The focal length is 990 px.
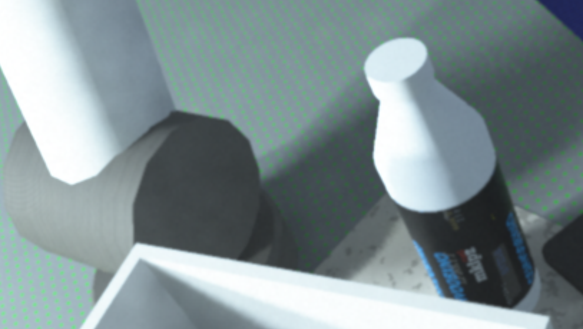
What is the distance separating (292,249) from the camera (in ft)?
2.112

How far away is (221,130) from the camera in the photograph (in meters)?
0.573

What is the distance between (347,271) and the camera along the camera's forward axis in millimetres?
631

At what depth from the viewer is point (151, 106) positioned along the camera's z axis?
551 mm

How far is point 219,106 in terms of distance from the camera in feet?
2.627

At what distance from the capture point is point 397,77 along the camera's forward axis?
0.446 meters

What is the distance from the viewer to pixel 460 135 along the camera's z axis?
18.41 inches

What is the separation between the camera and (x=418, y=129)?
0.462 meters
